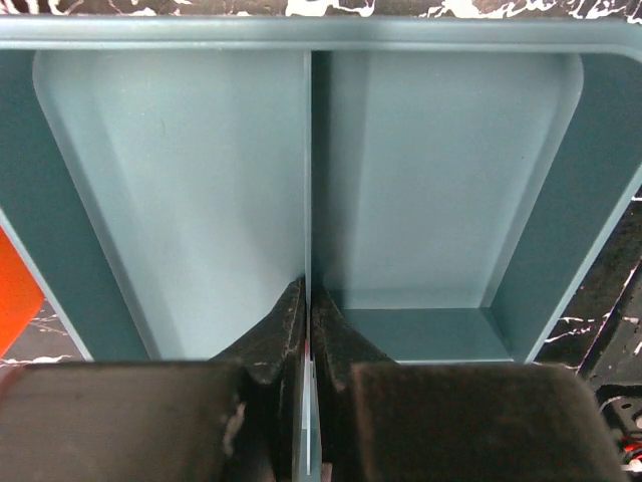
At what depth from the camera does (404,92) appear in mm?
119

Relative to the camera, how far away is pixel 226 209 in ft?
0.465

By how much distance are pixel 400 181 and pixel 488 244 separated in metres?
0.046

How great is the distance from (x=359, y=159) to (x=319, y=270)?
50 mm

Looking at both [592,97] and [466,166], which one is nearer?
[592,97]

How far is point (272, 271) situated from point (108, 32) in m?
0.098

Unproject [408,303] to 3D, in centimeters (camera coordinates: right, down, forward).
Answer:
(4.1, 2.6, 17.1)

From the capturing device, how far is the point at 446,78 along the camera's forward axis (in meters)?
0.117

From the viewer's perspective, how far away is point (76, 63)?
0.367 feet

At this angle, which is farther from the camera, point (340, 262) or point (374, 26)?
point (340, 262)

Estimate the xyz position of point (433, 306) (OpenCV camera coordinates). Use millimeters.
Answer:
(52, 28, 172)

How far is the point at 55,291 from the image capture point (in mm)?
131

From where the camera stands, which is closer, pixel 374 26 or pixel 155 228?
pixel 374 26

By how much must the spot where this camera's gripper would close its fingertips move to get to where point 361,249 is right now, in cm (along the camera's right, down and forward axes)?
(2.0, -1.7, 0.5)

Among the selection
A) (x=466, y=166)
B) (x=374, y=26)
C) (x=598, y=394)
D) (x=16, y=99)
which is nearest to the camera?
(x=374, y=26)

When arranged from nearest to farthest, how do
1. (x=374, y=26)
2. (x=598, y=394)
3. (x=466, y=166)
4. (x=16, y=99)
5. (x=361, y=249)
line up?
1. (x=374, y=26)
2. (x=16, y=99)
3. (x=466, y=166)
4. (x=361, y=249)
5. (x=598, y=394)

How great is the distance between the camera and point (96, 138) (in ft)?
0.412

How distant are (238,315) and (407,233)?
0.081 m

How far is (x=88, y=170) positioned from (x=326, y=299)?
0.299 ft

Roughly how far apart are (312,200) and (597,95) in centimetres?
9.0

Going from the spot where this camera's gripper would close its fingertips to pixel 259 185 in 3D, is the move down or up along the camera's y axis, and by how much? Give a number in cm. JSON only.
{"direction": "up", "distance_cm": 3.9}

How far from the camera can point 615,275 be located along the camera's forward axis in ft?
0.660

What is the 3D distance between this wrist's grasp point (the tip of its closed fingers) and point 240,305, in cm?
3.7

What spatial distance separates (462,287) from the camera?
0.541 feet

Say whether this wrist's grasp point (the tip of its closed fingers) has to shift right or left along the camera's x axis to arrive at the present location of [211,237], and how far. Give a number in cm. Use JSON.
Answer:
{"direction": "left", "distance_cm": 3.7}

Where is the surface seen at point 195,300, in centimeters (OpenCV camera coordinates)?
(-5.1, 2.5, 16.9)

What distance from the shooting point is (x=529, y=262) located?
0.471ft
